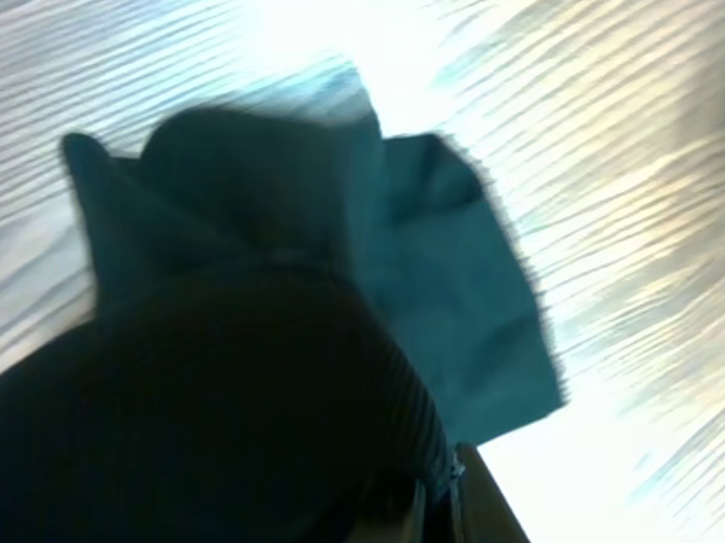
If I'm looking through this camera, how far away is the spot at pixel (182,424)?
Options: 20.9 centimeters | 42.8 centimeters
20.9 centimeters
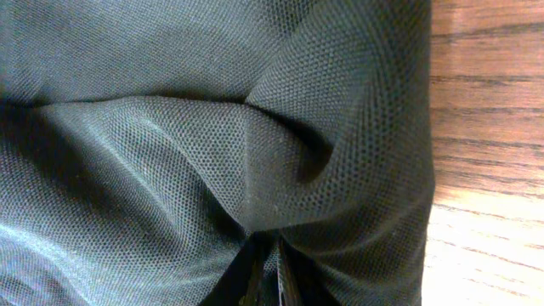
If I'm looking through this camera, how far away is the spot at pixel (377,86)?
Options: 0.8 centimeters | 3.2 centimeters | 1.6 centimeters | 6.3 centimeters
6.3 centimeters
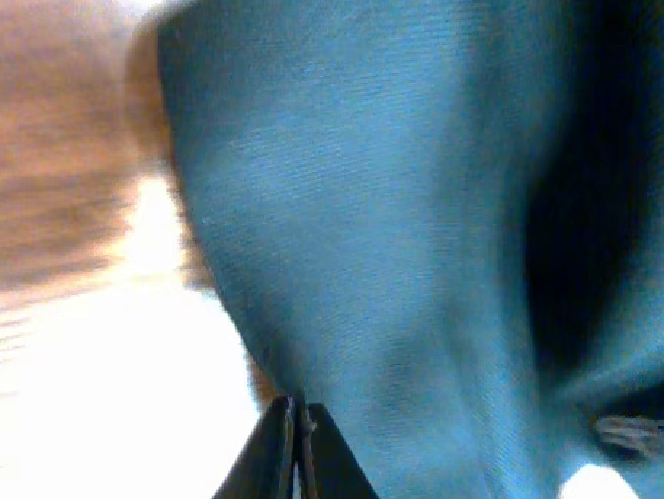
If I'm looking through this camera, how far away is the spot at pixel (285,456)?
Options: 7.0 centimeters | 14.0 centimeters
7.0 centimeters
